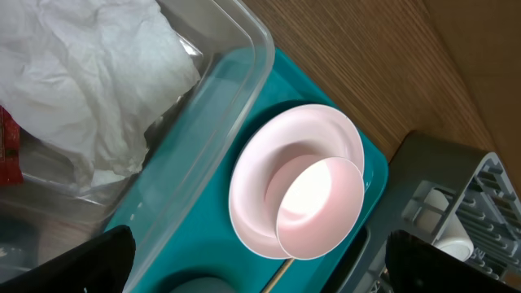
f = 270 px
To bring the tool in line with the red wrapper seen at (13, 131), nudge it left.
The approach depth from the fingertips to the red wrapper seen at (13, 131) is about 3.6in.
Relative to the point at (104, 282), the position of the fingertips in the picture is higher.
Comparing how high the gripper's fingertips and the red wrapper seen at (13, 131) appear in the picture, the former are lower.
